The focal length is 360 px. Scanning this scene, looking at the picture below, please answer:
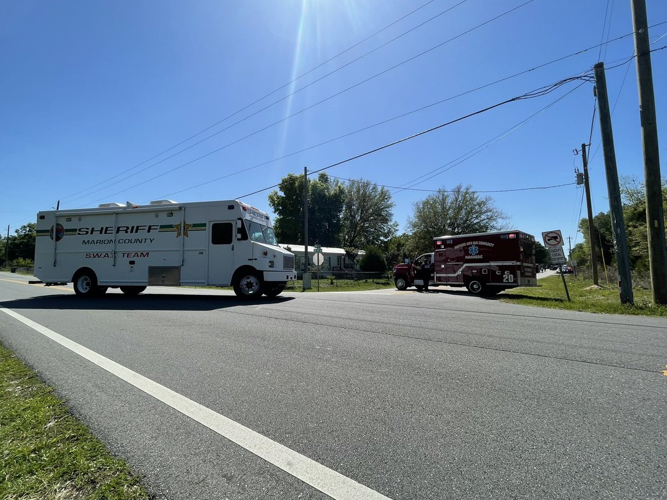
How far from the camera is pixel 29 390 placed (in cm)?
384

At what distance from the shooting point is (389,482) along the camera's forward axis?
2217 millimetres

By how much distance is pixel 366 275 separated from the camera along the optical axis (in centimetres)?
3520

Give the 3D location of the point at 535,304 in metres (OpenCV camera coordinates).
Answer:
(7.59, 2.06, 13.57)

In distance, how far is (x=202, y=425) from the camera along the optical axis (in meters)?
3.03

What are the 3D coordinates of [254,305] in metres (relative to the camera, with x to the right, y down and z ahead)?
(-2.58, 1.81, 11.60)

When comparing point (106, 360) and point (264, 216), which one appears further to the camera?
point (264, 216)

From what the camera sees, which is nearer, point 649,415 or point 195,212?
point 649,415

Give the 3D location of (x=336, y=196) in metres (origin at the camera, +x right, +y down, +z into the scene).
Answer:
(0.34, -8.12, 54.43)

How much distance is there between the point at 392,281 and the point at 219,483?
30315 millimetres

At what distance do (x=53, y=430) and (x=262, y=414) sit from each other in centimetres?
167

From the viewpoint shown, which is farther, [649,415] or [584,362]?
[584,362]

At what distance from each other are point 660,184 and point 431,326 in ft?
34.3

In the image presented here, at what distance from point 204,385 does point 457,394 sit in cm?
276

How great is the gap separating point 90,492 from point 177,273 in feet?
41.2

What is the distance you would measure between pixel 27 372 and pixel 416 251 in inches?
1781

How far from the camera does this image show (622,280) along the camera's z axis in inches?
487

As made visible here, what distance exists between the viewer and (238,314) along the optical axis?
9.55 m

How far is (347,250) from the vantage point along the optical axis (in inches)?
2107

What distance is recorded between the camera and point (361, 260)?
38723 mm

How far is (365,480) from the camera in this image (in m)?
2.24

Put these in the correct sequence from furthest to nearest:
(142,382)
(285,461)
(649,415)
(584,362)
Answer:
1. (584,362)
2. (142,382)
3. (649,415)
4. (285,461)

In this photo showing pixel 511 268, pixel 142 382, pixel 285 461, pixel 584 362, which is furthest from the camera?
pixel 511 268
